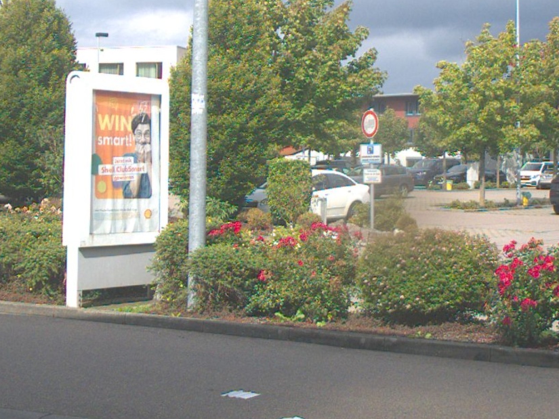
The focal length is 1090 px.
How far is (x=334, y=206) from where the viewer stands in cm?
2987

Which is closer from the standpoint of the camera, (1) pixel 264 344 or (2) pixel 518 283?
(2) pixel 518 283

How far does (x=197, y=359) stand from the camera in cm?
933

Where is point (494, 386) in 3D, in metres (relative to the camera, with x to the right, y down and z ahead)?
(1.59, 1.25, 8.16)

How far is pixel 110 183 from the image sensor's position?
13243 millimetres

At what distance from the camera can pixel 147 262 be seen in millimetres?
13755

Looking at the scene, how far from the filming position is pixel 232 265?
1149 centimetres

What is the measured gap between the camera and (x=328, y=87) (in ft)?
99.8

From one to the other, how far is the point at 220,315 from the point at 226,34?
16.2 m

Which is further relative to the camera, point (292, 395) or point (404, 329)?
point (404, 329)

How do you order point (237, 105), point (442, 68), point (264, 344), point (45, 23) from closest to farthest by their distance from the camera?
point (264, 344)
point (237, 105)
point (45, 23)
point (442, 68)

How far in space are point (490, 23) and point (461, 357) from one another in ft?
101

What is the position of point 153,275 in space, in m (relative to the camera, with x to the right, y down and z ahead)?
(-1.57, 0.78, 13.65)

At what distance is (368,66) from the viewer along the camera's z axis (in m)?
32.3

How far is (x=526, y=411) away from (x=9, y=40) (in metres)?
27.8

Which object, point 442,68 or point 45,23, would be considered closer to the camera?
point 45,23

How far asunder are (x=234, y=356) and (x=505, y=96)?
3267 cm

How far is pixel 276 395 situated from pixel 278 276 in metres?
4.05

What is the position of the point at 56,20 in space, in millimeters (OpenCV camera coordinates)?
(-6861, -5541, 33421)

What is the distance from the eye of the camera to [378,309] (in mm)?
10708

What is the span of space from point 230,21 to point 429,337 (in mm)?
17864

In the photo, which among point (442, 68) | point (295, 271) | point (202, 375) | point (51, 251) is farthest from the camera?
point (442, 68)

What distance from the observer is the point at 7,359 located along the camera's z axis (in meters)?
9.34
